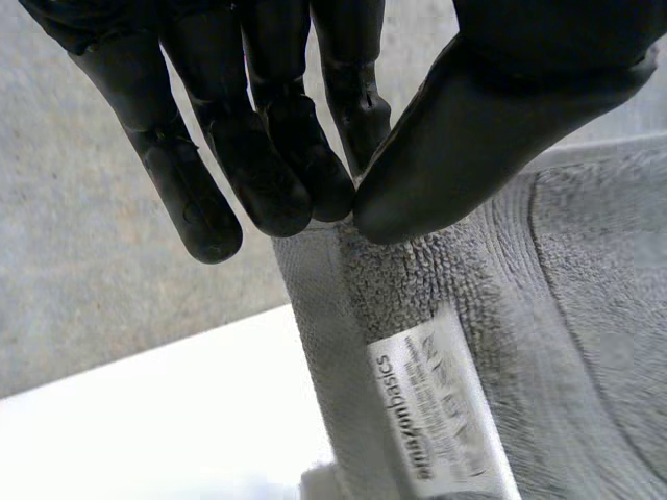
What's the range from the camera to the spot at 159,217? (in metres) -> 0.493
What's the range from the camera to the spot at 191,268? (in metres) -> 0.515
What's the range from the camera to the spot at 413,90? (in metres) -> 0.656
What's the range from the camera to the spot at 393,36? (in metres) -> 0.630
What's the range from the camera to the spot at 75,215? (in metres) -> 0.452
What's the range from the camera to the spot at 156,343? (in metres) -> 0.502
